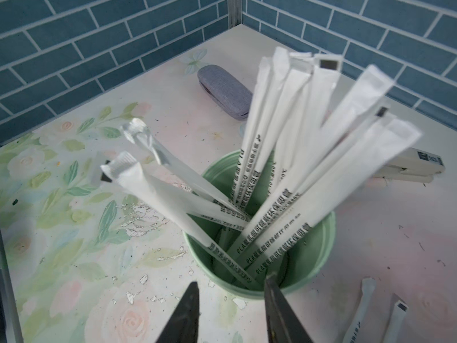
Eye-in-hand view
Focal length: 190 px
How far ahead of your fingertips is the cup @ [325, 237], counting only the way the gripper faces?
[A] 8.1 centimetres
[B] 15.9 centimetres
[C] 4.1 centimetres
[C]
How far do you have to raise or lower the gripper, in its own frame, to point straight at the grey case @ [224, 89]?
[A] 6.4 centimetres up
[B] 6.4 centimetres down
[A]
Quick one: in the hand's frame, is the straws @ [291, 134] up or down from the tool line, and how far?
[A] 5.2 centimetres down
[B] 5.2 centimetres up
[B]
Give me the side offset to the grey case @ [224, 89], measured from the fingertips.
0.9 centimetres to the left
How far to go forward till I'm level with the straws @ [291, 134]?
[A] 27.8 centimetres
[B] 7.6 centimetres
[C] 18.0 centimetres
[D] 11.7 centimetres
[B]
